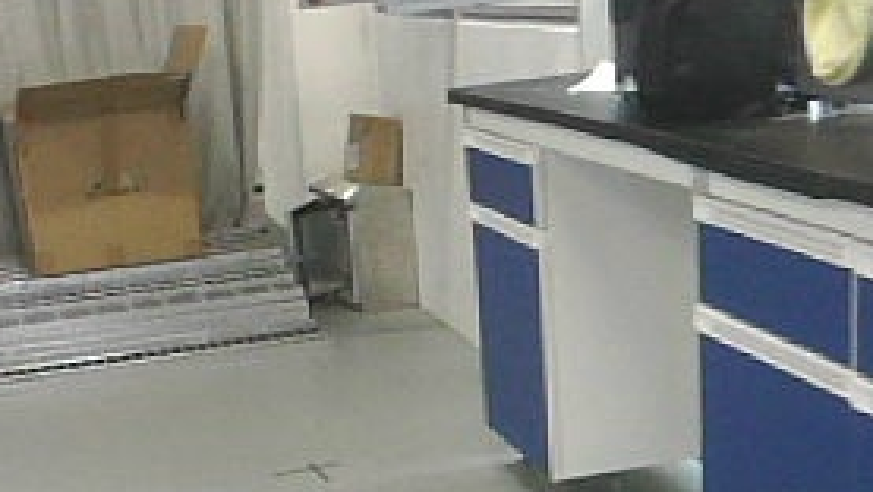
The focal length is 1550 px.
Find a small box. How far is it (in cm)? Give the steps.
Pixel: (105, 156)
Edges: (103, 81), (126, 262)
Size in the image = √((126 - 103)² + (262 - 81)²) = 182 px
Actual size ≈ 50.9 cm
Depth = focal length · actual size / size in the image = 1550 · 50.9 / 182 = 433.5 cm
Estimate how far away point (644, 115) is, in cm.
222.1
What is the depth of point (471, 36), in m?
3.730
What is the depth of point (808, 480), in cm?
181.0
